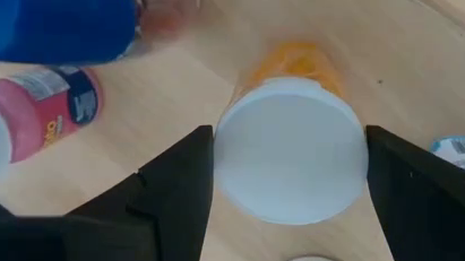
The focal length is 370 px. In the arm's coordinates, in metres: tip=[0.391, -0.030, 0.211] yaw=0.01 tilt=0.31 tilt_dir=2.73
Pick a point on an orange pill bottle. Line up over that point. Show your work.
Orange pill bottle: pixel (291, 146)
Spot straight below the gripper: (292, 139)
Offset right in the image: about 0.000 m
Offset up in the image: about -0.001 m
Image right, in the arm's axes = (cos(yaw), sin(yaw)) = (cos(0.01), sin(0.01)) = (1.000, 0.010)
Image up, in the arm's axes = (-sin(yaw), cos(yaw)) = (-0.010, 1.000)
Move = offset right * image right + offset up * image up = 0.000 * (1.000, 0.010) + (-0.001) * (-0.010, 1.000) = (0.000, -0.001) m
New position = tip + move = (0.391, -0.030) + (0.000, -0.001) = (0.391, -0.031) m
Length of the move = sqrt(0.000^2 + (-0.001)^2) = 0.001 m
Lined up to begin with (within 0.02 m)? 0.001 < 0.02, so yes
